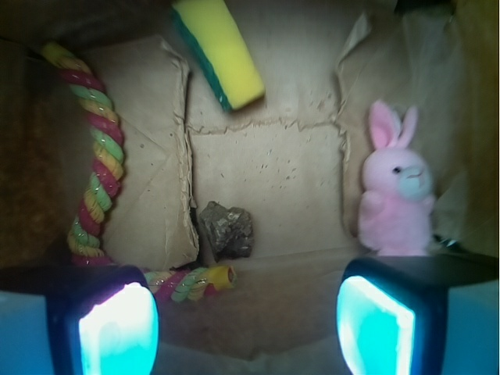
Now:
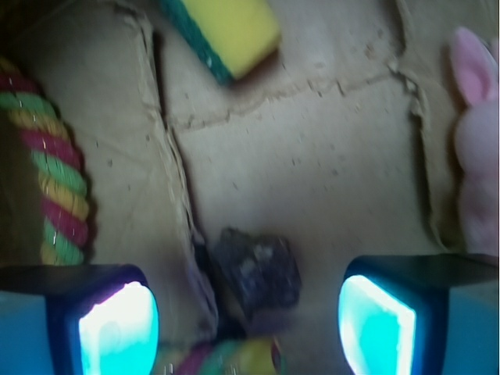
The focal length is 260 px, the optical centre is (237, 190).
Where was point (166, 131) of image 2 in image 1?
[185, 132]
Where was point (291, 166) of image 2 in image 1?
[260, 169]
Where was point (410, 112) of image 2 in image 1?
[339, 148]
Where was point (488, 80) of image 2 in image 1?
[389, 134]
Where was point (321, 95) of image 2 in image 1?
[286, 128]
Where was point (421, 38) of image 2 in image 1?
[353, 103]
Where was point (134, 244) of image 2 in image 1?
[147, 203]
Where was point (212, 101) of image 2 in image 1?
[218, 119]
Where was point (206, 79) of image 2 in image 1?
[216, 104]
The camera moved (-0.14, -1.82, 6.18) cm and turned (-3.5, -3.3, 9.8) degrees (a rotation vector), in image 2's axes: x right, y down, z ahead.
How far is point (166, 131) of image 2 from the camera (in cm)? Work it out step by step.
Match in image 1: (185, 132)
Lens distortion: small
Without the rotation = (185, 132) rotated by (3.5, 3.3, -9.8) degrees = (189, 124)
Disparity in x = 189 - 166 = 23 px
Pixels from centre = 189 - 237 = -48 px
Depth = (focal length * move right - pixels from centre * move ahead) / disparity = (260 * (-0.14) - (-48) * 6.18) / 23 = (-36.4 - (-296.64)) / 23 = 260.24 / 23 = 11.3 cm
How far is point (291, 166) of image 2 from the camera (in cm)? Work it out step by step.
Match in image 1: (260, 169)
Lens distortion: small
Without the rotation = (260, 169) rotated by (3.5, 3.3, -9.8) degrees = (270, 148)
Disparity in x = 270 - 291 = -21 px
Pixels from centre = 270 - 237 = 33 px
Depth = (focal length * move right - pixels from centre * move ahead) / disparity = (260 * (-0.14) - 33 * 6.18) / (-21) = (-36.4 - 203.94) / (-21) = -240.34 / (-21) = 11.4 cm
